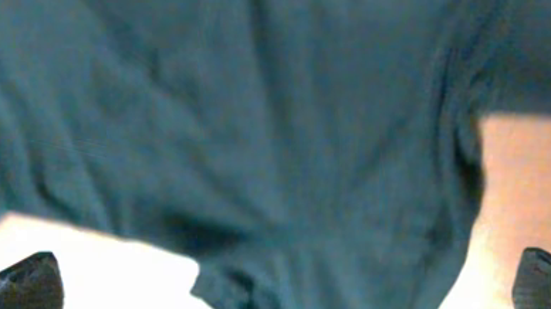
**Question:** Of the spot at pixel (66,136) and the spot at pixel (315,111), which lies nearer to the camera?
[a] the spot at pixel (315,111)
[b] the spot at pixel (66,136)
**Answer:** [a]

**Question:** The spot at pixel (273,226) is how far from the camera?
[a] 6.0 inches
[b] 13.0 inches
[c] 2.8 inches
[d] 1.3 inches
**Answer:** [b]

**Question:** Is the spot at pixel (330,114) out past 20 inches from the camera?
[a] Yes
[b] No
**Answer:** [b]

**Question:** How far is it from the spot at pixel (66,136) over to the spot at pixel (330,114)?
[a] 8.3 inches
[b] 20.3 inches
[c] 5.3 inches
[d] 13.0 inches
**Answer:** [a]

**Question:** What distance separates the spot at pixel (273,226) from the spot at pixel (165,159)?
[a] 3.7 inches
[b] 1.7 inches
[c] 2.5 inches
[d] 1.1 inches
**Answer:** [a]

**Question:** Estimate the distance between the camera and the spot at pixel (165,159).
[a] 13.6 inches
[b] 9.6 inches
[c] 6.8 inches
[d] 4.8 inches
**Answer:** [a]

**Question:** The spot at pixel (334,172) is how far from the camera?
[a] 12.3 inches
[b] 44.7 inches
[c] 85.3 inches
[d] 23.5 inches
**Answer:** [a]

